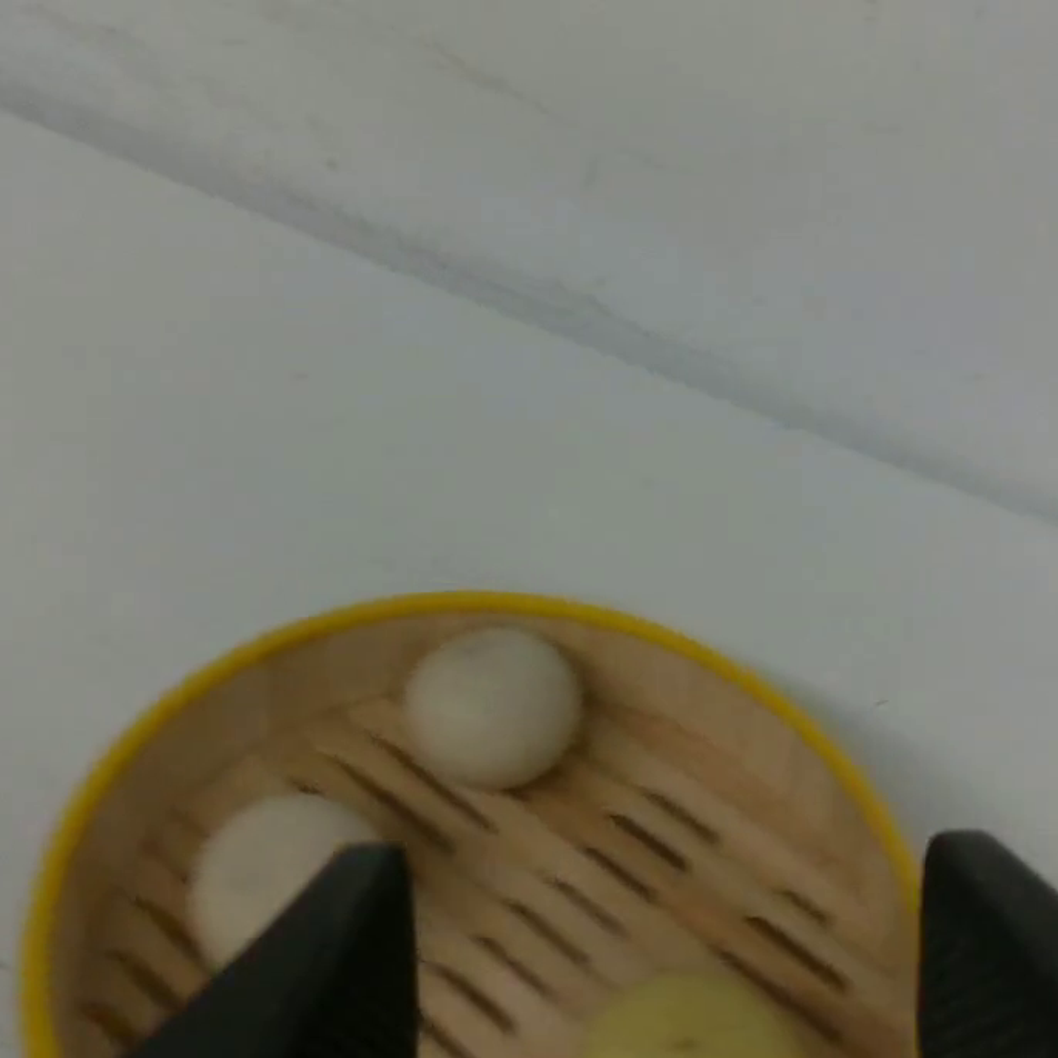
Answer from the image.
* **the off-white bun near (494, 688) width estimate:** 5.2cm
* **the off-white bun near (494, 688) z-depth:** 40.1cm
